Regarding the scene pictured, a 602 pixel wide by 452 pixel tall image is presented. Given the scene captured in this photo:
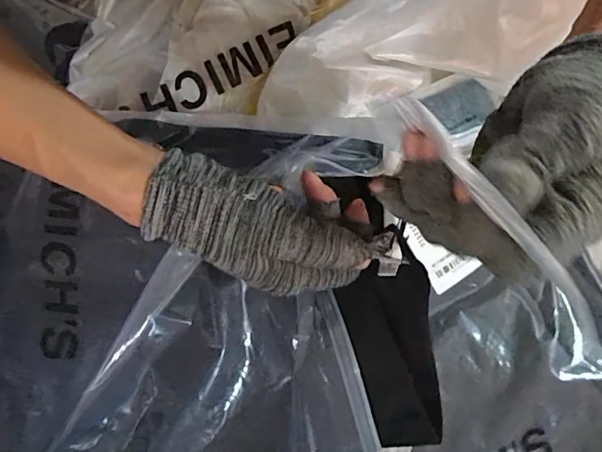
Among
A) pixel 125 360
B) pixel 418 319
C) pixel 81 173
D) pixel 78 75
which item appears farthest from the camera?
pixel 78 75

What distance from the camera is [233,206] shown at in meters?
0.235

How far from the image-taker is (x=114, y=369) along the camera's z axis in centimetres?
35.2

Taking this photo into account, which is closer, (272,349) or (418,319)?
(418,319)

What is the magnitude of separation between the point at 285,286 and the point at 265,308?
0.059 meters

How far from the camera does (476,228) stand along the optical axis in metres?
0.190

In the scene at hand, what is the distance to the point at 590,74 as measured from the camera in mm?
198

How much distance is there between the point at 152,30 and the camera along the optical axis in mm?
399

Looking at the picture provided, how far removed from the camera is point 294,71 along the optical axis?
0.363 meters

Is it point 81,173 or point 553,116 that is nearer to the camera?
point 553,116

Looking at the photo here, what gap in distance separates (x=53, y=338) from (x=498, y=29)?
0.401 m

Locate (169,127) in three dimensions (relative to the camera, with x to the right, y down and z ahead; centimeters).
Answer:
(-10.1, -7.7, 37.1)

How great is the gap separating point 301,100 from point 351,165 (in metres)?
0.083

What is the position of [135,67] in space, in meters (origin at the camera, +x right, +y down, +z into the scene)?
(-0.142, -0.137, 0.412)

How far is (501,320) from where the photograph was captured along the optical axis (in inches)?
16.27

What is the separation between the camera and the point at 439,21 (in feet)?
1.131

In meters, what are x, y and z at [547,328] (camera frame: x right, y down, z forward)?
(0.207, 0.084, 0.407)

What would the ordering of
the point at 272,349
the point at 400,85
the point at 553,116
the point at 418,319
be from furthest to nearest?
the point at 400,85 → the point at 272,349 → the point at 418,319 → the point at 553,116

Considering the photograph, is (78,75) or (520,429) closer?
(520,429)

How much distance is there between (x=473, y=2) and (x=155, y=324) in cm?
31.2

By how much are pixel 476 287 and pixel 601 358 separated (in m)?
0.111

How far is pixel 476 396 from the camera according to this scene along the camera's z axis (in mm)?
393

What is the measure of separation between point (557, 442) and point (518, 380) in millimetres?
54
